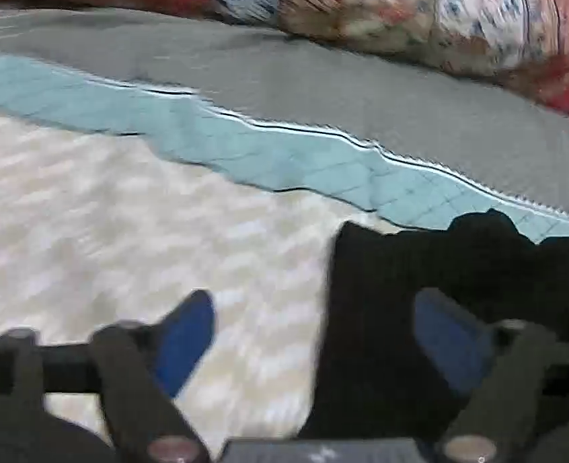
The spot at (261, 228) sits 35.9 centimetres from the camera.
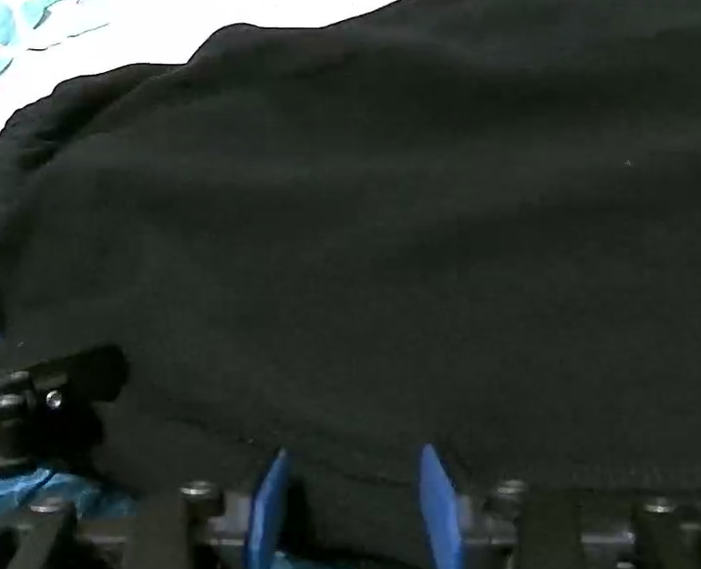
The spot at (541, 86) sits 20.3 centimetres from the camera.
